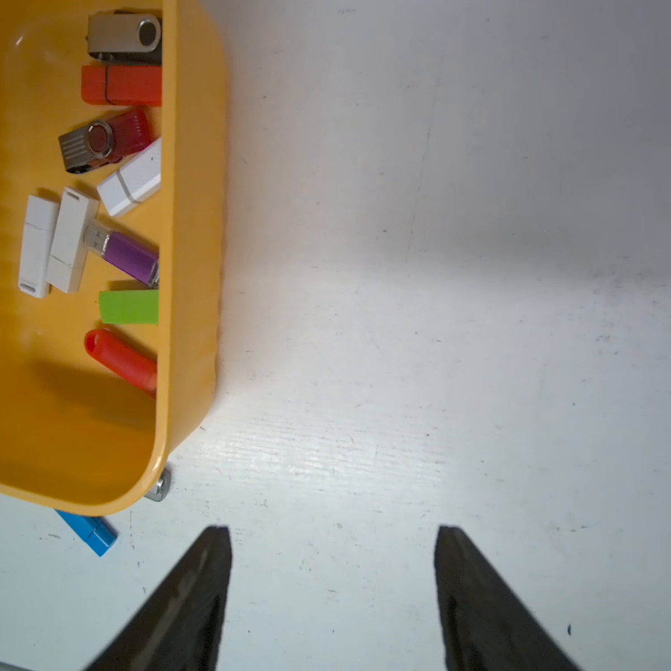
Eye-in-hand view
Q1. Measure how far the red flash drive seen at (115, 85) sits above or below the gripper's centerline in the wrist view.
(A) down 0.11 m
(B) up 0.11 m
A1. (B) up 0.11 m

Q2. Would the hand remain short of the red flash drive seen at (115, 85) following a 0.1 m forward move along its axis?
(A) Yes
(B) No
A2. (A) Yes

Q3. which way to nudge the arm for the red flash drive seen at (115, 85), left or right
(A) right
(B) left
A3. (B) left

